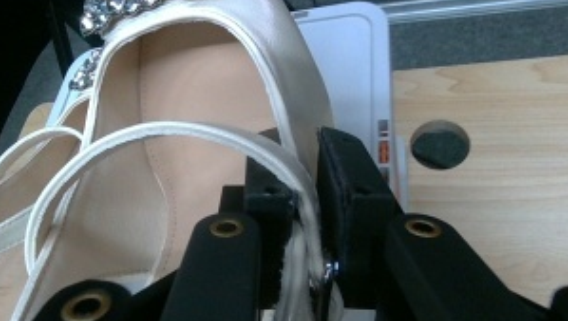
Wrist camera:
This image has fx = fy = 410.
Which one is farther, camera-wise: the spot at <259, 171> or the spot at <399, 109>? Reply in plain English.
Probably the spot at <399, 109>.
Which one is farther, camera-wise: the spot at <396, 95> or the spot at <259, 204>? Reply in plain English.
Probably the spot at <396, 95>.
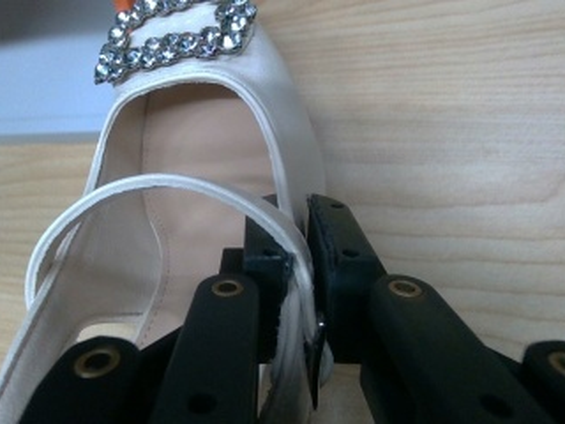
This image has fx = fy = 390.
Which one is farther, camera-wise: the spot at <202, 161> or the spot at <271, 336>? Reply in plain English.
Probably the spot at <202, 161>.
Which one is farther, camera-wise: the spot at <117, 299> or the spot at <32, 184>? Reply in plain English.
Probably the spot at <32, 184>.
